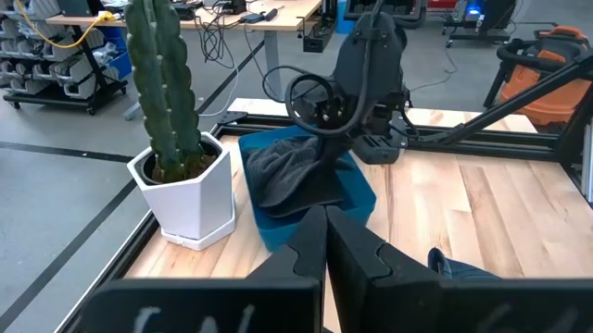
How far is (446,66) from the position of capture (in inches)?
127.83

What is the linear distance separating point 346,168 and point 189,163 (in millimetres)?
251

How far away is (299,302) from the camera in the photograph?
0.110 ft

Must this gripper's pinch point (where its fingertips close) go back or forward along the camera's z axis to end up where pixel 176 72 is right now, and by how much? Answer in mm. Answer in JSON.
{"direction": "forward", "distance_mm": 240}

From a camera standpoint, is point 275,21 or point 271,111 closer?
point 271,111

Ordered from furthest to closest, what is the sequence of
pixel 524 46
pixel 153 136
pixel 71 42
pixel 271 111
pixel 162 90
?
pixel 71 42 > pixel 524 46 > pixel 271 111 > pixel 153 136 > pixel 162 90

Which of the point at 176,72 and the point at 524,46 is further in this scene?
the point at 524,46

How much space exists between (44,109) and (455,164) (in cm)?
369.6

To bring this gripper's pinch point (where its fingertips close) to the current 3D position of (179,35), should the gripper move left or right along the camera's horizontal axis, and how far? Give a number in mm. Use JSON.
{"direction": "left", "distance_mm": 146}

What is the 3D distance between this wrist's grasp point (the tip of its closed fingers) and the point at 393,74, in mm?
245

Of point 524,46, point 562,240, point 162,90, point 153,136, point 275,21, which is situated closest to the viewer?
point 162,90

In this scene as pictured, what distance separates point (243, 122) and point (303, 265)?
723 millimetres

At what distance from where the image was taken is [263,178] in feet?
1.618

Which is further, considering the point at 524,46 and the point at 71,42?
the point at 71,42

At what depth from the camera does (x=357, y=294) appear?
69 mm

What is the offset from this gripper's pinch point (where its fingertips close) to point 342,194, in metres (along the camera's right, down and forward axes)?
(0.061, 0.022, 0.382)

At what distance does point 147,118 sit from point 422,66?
343.6 cm

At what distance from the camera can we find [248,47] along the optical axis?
3518mm

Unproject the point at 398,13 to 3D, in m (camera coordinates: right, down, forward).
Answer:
(0.107, -0.168, 0.320)

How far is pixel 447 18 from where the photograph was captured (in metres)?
3.965

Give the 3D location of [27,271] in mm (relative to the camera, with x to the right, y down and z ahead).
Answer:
(-1399, 526, 1530)

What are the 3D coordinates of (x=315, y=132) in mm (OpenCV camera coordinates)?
(20, -45, 368)

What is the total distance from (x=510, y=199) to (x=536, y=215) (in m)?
0.046

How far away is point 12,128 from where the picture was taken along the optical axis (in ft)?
8.784

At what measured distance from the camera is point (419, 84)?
9.584 ft

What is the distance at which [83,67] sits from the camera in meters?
2.649

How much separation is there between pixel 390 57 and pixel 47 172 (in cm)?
267.9
